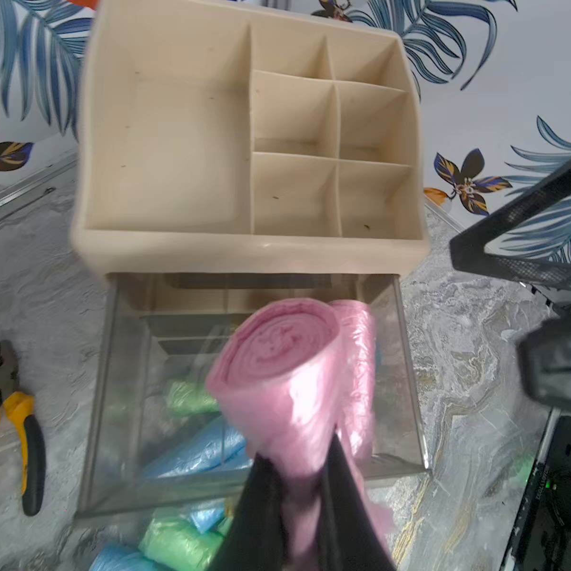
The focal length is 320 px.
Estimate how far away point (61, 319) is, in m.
0.372
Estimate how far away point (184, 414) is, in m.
0.338
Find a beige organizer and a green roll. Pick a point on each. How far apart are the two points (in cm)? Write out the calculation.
Beige organizer: pixel (251, 143), depth ≈ 19.0 cm
Green roll: pixel (172, 544), depth ≈ 28.5 cm
Gap in the image plane ≈ 31.2 cm
Depth gap = 28.5 - 19.0 = 9.5 cm
Distance = √(gap in the image plane² + depth gap²) = √(31.2² + 9.5²) = 32.6 cm
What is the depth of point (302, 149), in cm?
24.3
